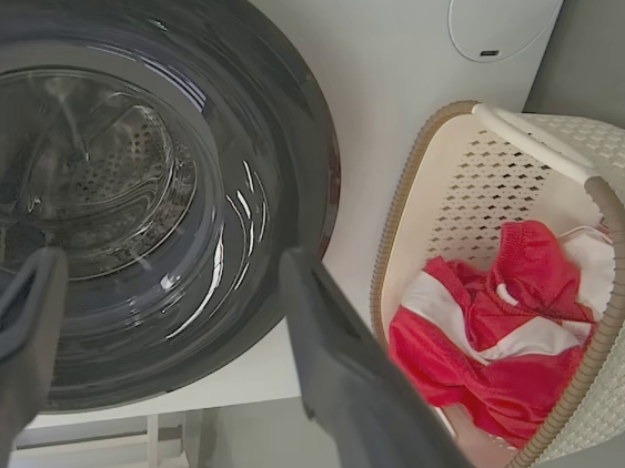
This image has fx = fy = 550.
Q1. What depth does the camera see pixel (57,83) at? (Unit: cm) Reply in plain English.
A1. Approximately 38.5cm.

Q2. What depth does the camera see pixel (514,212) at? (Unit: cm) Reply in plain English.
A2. Approximately 56.3cm.

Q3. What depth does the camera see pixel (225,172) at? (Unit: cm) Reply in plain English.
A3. Approximately 44.2cm.

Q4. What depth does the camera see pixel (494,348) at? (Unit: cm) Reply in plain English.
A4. Approximately 48.1cm.

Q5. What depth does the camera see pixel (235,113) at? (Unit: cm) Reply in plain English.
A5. Approximately 39.8cm.

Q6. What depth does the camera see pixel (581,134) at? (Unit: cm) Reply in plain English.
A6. Approximately 43.6cm.

